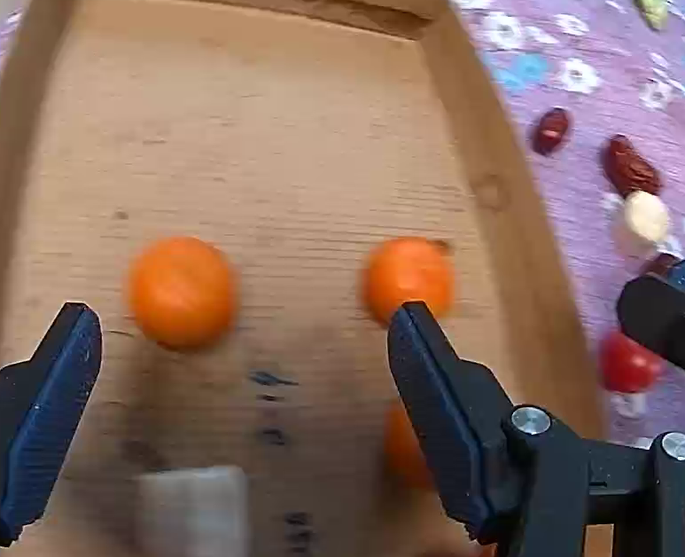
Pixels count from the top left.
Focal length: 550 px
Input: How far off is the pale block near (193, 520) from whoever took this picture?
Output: Around 5.0 in.
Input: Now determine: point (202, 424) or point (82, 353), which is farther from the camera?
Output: Point (202, 424).
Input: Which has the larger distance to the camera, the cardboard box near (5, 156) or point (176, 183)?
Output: Point (176, 183).
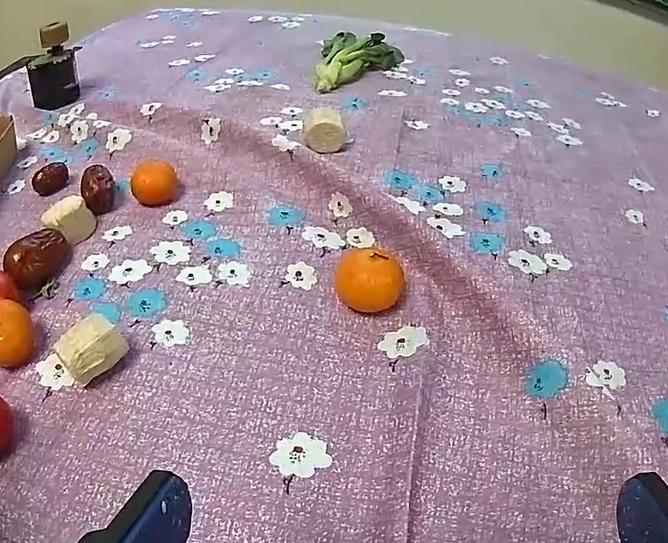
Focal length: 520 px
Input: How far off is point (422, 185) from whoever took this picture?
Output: Around 15.1 in.
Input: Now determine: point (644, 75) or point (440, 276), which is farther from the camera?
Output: Point (644, 75).
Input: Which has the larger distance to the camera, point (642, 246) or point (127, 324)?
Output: Point (642, 246).
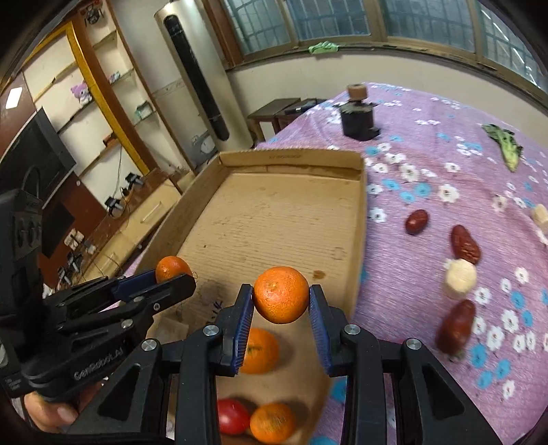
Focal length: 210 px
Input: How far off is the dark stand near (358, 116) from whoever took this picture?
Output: Around 10.6 in.
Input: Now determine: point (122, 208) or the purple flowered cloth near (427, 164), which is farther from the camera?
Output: Point (122, 208).
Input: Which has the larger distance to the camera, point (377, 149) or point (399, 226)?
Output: Point (377, 149).
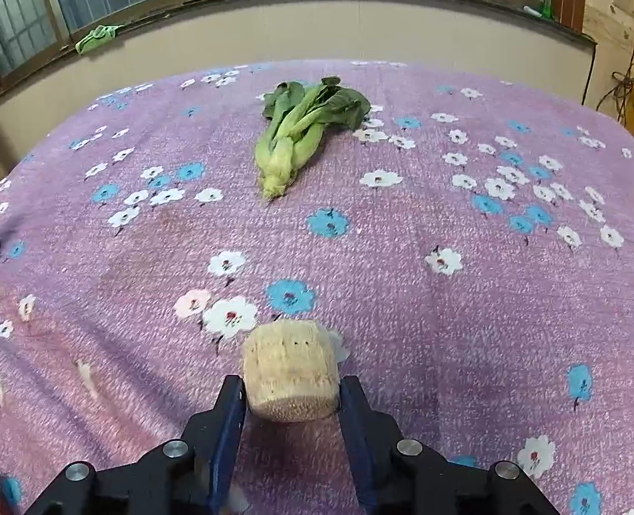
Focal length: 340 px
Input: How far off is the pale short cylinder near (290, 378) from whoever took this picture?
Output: Around 4.0 in.
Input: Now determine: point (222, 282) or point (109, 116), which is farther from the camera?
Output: Point (109, 116).
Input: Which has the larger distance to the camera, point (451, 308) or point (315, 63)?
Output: Point (315, 63).
